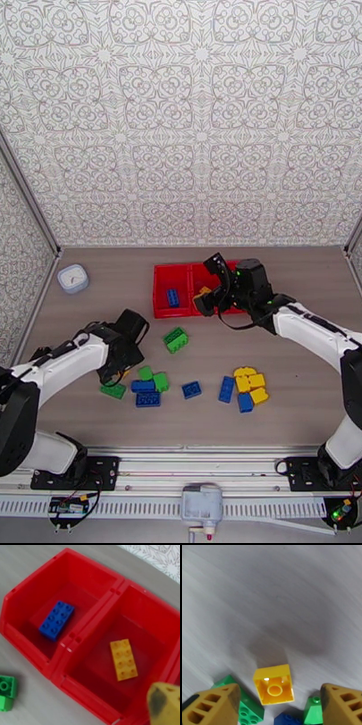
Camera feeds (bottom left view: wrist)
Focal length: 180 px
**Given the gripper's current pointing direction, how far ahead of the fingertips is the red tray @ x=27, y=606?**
20.6 centimeters.

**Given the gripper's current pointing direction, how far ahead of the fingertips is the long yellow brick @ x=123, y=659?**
13.5 centimeters.

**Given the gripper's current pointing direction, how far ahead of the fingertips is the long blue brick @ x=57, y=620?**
18.9 centimeters.

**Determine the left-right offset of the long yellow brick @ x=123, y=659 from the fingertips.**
Right by 7.5 centimeters.

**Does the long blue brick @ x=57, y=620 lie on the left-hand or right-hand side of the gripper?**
Left.

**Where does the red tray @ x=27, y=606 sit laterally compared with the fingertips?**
Left by 7.9 centimeters.

